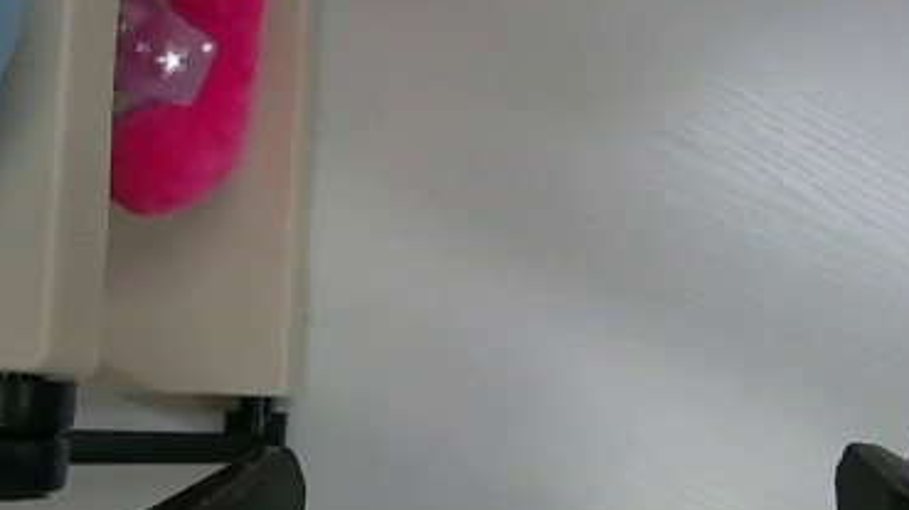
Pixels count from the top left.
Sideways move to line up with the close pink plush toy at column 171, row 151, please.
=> 0.141 m left.
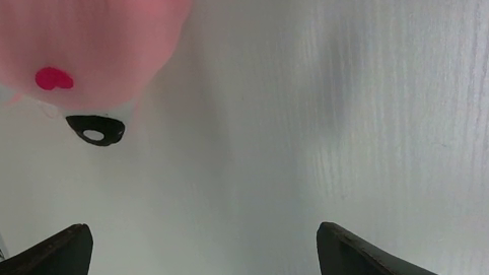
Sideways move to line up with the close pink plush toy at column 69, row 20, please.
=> 0.046 m left.
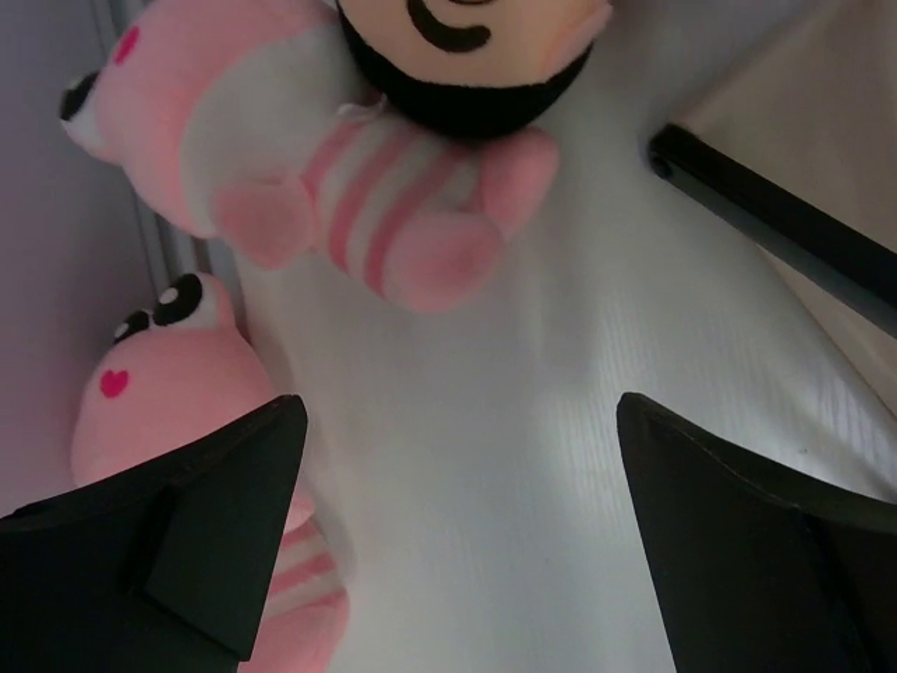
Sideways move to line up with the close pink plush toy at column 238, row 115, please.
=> 0.082 m left.
